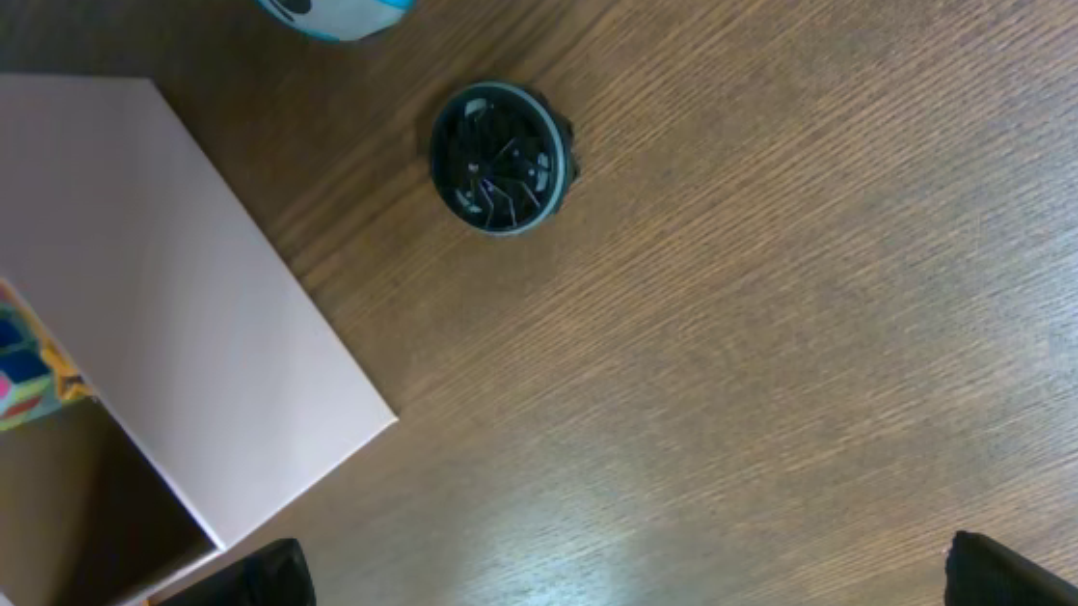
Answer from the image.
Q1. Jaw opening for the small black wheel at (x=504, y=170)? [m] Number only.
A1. 0.053

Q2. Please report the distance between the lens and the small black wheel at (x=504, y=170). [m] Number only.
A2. 0.224

